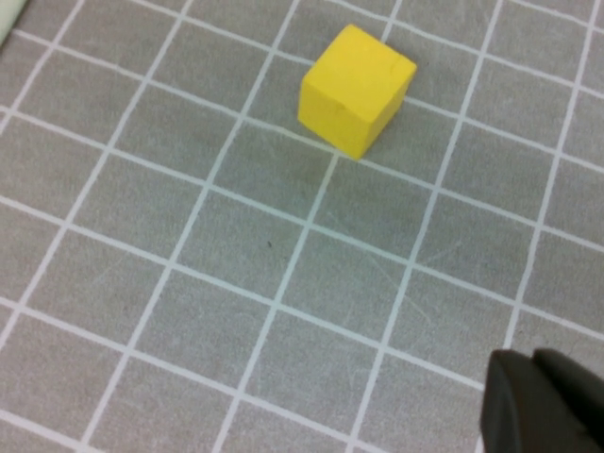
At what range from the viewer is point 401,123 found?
0.275 metres

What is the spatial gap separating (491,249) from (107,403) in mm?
175

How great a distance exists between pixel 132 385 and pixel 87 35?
0.168 meters

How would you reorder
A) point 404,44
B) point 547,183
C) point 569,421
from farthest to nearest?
point 404,44 → point 547,183 → point 569,421

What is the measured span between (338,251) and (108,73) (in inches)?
5.45

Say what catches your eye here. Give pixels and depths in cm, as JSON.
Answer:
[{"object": "yellow cube", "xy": [357, 90], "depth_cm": 23.8}]

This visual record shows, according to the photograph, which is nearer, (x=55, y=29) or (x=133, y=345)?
(x=133, y=345)

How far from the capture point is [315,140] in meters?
0.269

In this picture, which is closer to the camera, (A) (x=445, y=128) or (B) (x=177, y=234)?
(B) (x=177, y=234)

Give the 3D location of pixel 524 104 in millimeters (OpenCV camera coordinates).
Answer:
(110, -67, 283)

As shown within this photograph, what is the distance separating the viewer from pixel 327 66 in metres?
0.241

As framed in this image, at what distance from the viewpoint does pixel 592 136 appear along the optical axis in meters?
0.279

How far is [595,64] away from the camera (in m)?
0.293

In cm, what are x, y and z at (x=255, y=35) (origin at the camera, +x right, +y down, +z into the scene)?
(-2.2, -10.2, 28.6)

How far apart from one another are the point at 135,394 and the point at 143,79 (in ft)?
0.475

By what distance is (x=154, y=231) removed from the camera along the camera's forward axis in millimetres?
250

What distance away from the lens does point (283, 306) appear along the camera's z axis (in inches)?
9.59

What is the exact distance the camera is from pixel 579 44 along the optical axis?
29.6cm
